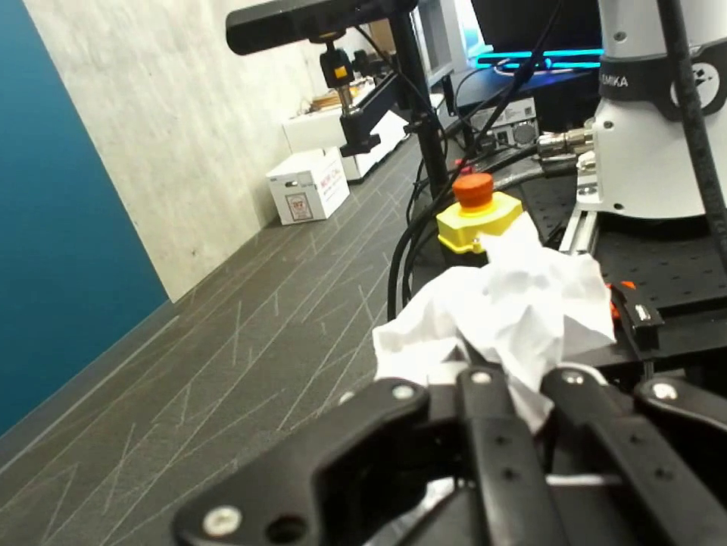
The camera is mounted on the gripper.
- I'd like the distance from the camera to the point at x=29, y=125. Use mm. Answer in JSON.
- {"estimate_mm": 2005}
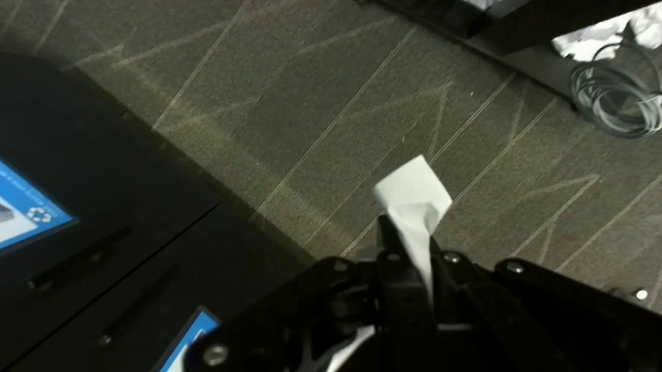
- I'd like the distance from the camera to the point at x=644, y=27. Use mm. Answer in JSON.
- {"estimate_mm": 736}
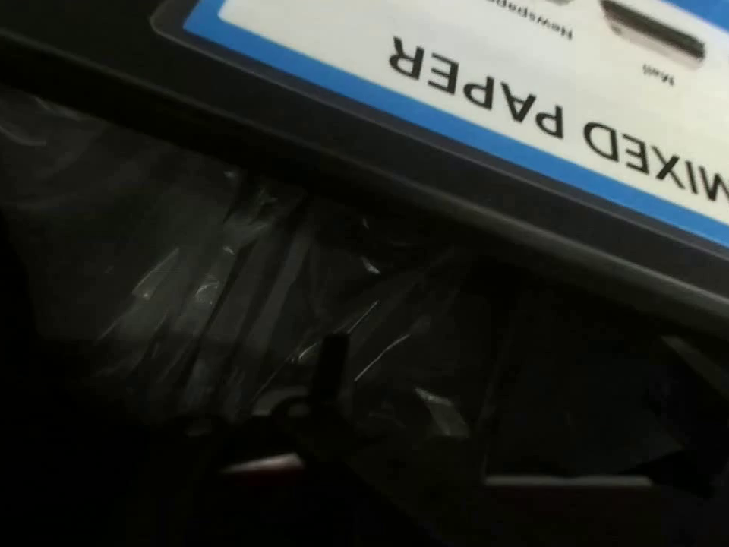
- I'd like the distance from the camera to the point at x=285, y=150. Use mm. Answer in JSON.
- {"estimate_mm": 161}
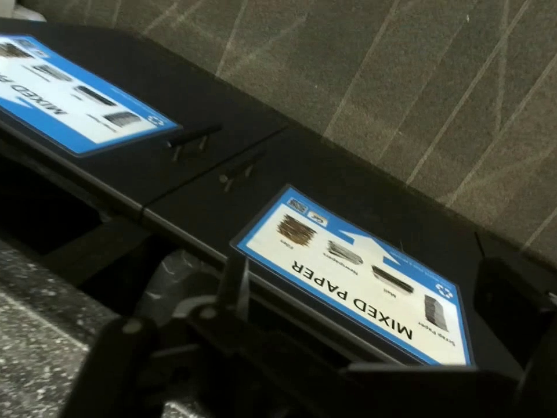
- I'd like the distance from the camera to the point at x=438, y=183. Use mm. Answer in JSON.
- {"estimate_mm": 990}
